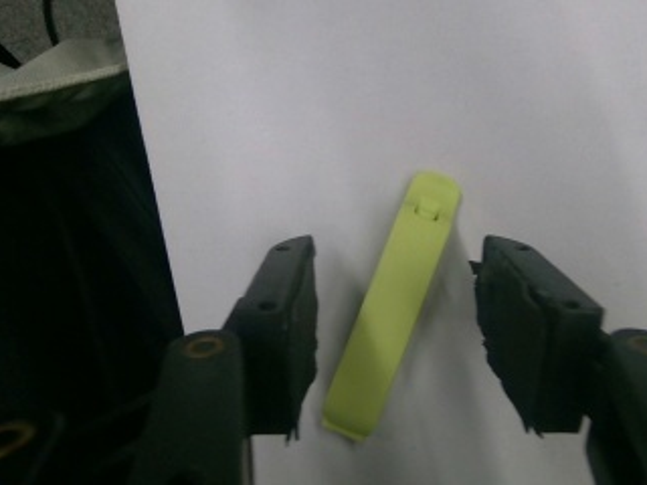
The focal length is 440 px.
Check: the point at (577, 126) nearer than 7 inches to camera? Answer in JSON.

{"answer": true}

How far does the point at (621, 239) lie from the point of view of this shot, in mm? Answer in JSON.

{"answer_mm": 105}

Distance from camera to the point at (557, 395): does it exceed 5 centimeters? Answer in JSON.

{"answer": true}

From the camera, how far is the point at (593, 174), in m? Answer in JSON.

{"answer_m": 0.108}

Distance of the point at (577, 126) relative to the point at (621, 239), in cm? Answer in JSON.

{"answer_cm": 3.2}

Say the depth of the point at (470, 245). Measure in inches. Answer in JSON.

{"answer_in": 4.3}

